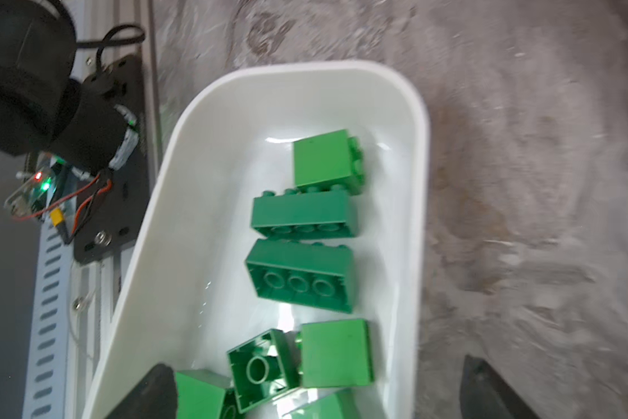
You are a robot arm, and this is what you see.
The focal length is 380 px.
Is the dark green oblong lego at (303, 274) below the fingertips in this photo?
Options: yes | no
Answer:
no
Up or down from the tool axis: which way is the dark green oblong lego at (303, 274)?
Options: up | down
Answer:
down
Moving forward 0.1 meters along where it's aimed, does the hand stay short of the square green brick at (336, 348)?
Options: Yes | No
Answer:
No
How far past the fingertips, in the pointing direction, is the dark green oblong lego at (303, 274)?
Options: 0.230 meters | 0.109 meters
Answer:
0.109 meters
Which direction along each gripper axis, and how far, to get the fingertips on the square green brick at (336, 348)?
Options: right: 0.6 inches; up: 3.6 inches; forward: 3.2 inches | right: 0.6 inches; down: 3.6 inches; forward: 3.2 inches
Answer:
right: 0.6 inches; down: 3.6 inches; forward: 3.2 inches
